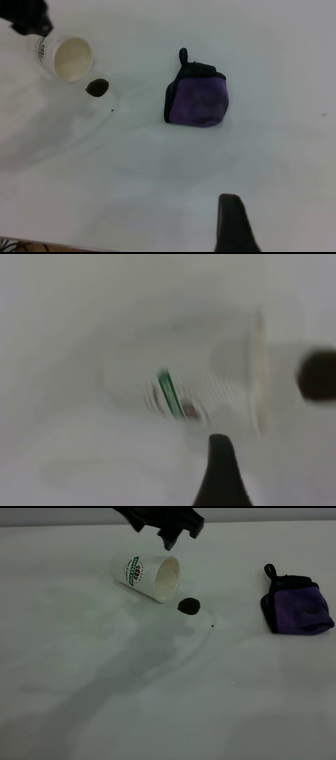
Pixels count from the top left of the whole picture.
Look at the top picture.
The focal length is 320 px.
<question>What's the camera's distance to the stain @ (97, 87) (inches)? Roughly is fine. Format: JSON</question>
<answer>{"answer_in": 24}</answer>
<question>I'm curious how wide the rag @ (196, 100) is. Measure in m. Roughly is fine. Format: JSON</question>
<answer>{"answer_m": 0.11}</answer>
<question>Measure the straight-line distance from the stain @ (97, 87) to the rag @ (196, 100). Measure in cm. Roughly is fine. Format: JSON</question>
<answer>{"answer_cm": 20}</answer>
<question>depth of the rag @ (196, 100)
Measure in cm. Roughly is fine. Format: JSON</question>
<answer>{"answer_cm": 56}</answer>
